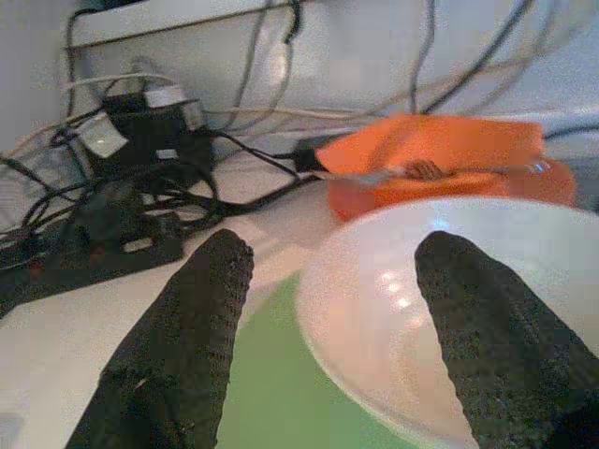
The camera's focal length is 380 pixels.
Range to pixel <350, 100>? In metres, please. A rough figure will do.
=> 0.52 metres
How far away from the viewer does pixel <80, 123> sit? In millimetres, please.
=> 478 millimetres
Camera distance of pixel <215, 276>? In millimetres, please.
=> 80 millimetres
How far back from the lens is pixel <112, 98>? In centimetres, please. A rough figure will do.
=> 54 centimetres
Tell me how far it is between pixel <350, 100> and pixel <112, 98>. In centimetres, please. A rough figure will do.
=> 34 centimetres
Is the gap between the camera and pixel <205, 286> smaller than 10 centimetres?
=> yes
